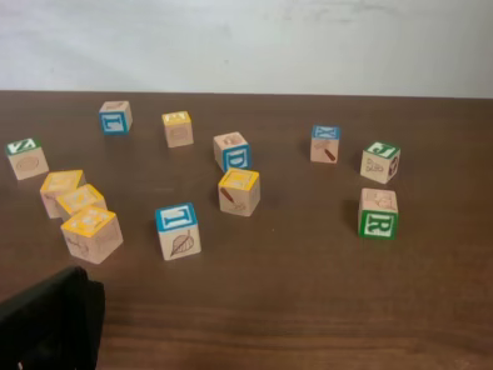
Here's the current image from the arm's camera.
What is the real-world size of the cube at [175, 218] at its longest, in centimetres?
4.0 centimetres
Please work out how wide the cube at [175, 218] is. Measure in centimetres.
2.8 centimetres
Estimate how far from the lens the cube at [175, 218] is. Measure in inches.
12.8 inches
